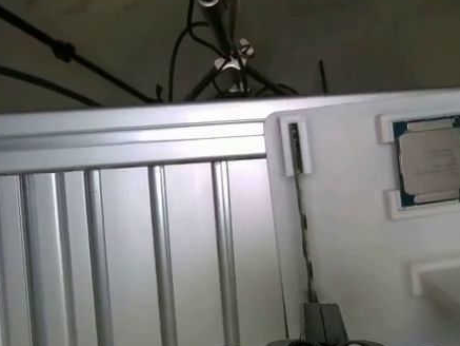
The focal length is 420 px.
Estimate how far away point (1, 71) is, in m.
0.387
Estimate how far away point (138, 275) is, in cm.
25.9
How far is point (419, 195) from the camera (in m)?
0.252
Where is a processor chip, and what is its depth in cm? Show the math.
Position in the image: (432, 148)
Endpoints: (428, 119), (437, 203)
Size in the image = sqrt((437 - 428)^2 + (203 - 119)^2) = 84 px
Real size ≈ 5.1 cm
Depth = focal length * real size / size in the image = 420 * 5.1 / 84 = 25.5 cm
